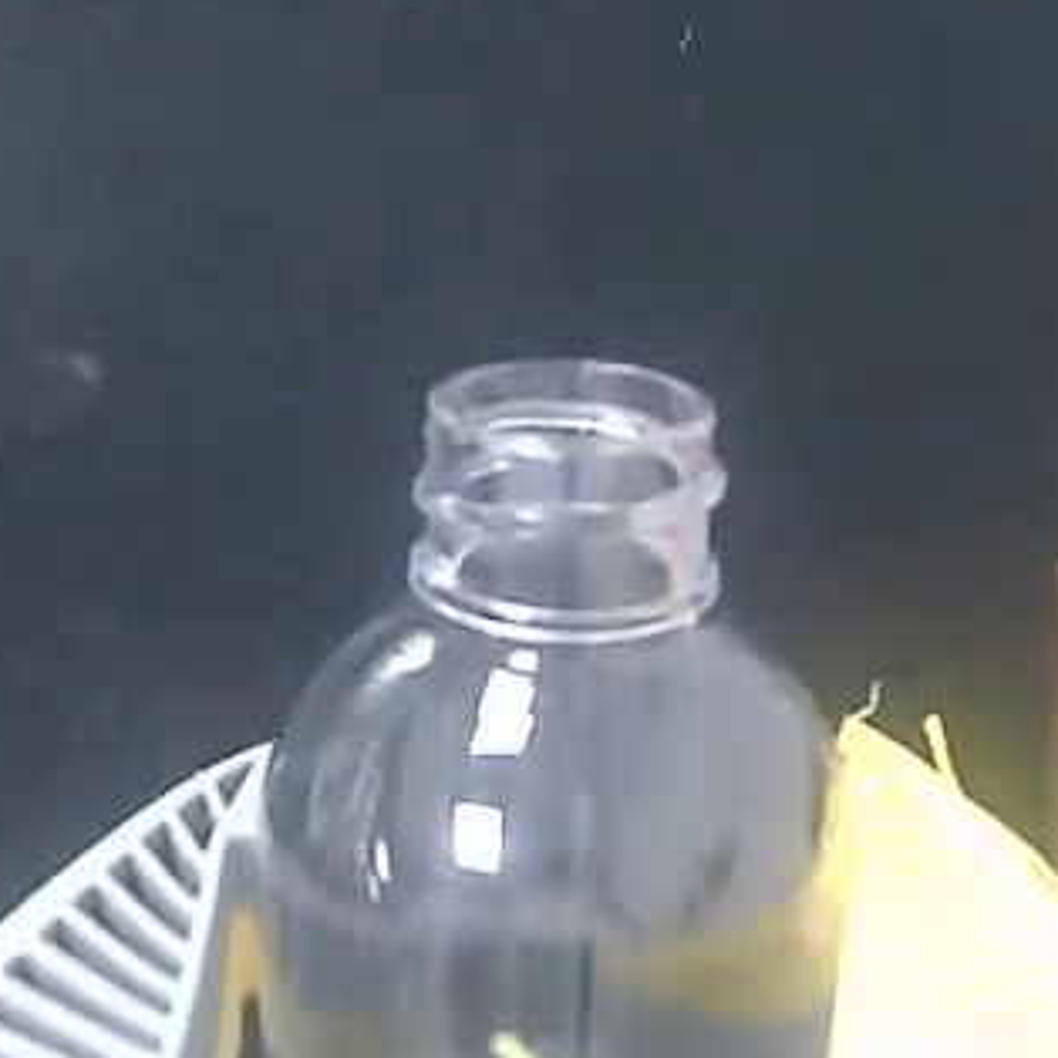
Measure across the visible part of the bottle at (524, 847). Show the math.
Real span ≈ 3.8 cm
Edge pixels: (267, 847), (820, 847)
Span in the image = 820 − 267 = 553 px
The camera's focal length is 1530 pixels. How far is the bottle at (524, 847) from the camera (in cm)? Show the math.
Distance = focal length × real span / span in the image = 1530 × 3.8 / 553 = 10.5 cm
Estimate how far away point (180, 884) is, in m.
0.10
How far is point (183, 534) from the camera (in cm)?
28.8
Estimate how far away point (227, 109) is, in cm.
37.4
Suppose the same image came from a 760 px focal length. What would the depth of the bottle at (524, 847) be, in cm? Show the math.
Distance = focal length × real span / span in the image = 760 × 3.8 / 553 = 5.2 cm
